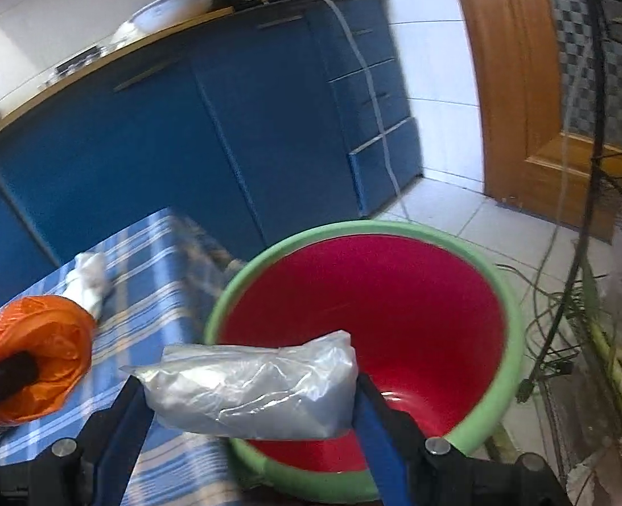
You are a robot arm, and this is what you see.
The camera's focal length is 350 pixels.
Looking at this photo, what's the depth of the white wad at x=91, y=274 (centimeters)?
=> 29.7 centimeters
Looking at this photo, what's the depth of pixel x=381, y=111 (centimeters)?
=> 112.7 centimeters
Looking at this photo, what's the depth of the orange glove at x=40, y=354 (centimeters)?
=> 12.4 centimeters
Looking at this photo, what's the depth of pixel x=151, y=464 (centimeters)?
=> 16.1 centimeters
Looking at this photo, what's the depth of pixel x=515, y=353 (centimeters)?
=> 17.8 centimeters
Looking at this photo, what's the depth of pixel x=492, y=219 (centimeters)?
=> 110.4 centimeters
